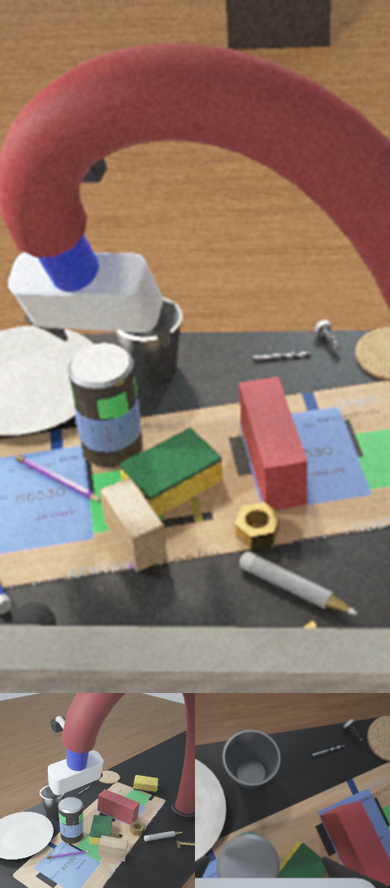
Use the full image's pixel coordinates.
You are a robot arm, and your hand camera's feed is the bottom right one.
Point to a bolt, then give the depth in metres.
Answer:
(352, 729), 0.371 metres

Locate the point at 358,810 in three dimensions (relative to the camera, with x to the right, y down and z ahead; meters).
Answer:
(0.095, 0.032, 0.279)

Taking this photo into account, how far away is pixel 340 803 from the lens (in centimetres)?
34.5

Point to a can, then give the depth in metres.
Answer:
(248, 858), 0.173 metres

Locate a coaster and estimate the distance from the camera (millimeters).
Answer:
(389, 738), 394 millimeters

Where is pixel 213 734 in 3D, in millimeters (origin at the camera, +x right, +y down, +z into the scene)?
(-551, -380, 1230)

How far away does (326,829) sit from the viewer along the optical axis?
32.8 centimetres

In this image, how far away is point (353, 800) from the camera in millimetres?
352

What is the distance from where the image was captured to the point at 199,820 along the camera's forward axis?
275 millimetres

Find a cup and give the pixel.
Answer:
(251,758)

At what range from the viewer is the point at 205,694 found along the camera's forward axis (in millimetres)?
1275

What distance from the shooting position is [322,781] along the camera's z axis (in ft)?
1.14

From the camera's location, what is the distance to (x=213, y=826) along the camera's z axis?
268 mm

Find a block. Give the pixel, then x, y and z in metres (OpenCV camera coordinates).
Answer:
(358,842), at (0.094, 0.077, 0.269)

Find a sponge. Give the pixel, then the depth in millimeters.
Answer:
[301, 863], 270 millimeters

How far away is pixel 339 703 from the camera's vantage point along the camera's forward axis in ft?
4.98
